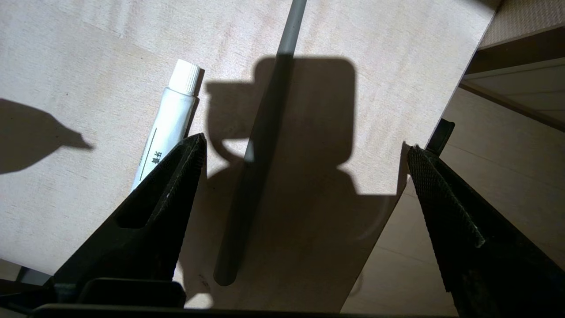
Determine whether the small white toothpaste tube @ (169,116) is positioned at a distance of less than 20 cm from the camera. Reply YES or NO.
YES

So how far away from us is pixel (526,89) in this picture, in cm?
73.0 cm

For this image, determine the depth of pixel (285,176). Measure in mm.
133 mm

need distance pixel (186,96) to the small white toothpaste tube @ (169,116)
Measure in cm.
1.1 cm

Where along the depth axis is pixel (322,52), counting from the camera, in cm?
12.4 cm

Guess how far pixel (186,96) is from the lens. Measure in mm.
115 mm

